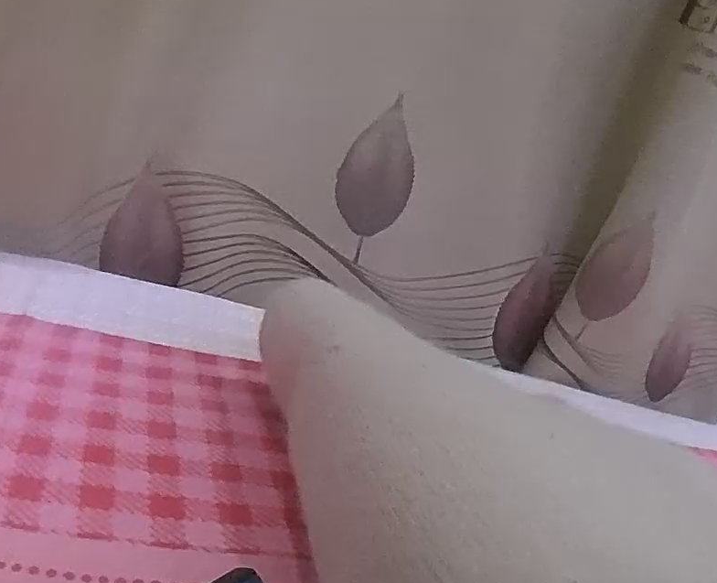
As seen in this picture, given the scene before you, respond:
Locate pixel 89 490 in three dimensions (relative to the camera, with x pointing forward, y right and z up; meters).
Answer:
(0.220, -0.096, -0.064)

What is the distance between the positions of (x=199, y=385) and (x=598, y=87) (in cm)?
33.9

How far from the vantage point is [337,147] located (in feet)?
1.43

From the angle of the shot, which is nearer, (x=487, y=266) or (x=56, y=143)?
(x=56, y=143)

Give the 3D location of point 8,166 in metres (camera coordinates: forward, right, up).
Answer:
(0.367, -0.209, 0.081)

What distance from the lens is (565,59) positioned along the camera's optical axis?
1.462ft

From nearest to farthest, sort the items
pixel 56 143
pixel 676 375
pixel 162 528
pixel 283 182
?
pixel 162 528 < pixel 56 143 < pixel 283 182 < pixel 676 375

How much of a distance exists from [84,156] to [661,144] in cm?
37.3

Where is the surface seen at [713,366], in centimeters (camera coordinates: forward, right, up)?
(58.8, 33.5, -6.4)

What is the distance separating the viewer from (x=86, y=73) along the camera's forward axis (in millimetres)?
366

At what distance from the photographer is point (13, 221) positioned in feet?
1.25

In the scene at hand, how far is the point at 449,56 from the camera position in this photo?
0.43m

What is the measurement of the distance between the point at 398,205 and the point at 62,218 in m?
0.22

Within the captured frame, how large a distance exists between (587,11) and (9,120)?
375 mm

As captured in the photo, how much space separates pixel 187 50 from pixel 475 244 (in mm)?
238

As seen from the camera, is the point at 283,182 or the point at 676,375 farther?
the point at 676,375

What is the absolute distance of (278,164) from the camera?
430mm

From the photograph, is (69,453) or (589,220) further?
(589,220)

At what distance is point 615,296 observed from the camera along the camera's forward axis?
478 millimetres

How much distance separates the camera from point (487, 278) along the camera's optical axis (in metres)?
0.49

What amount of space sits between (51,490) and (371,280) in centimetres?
29.3

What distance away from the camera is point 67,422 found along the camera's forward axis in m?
0.25

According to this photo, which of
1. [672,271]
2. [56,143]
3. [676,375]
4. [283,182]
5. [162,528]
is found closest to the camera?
[162,528]
